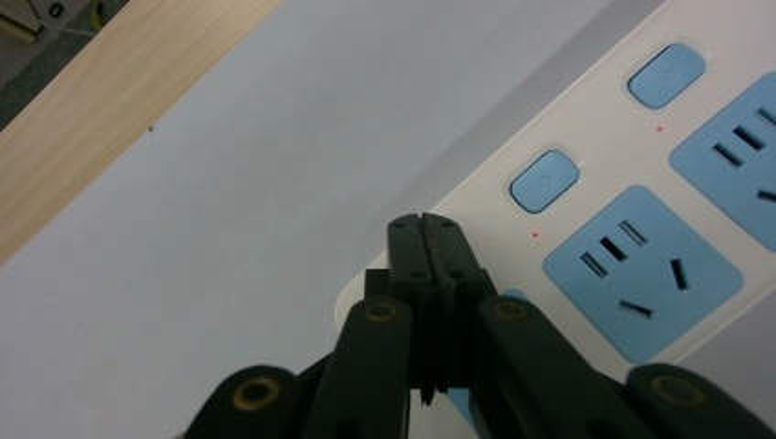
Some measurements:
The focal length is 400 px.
> what is distance of the blue switch to the camera
(Unit: metres) Format: JSON
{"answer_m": 0.110}
> Edge to edge, how wide is the blue socket, in metres? Format: JSON
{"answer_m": 0.034}
> I want to know how far the power strip is from the camera. (Unit: metres) Format: JSON
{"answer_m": 0.109}
> What is the longest measurement of the blue switch, in metres? Format: JSON
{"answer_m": 0.019}
